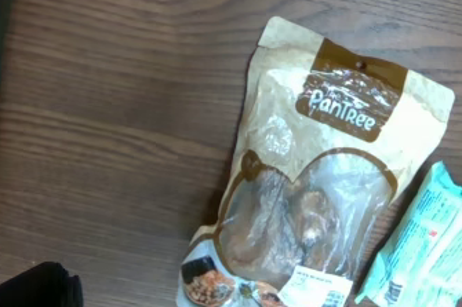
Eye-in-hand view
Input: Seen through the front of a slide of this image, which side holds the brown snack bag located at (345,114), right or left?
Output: Right.
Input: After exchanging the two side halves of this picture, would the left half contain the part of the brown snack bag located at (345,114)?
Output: Yes.
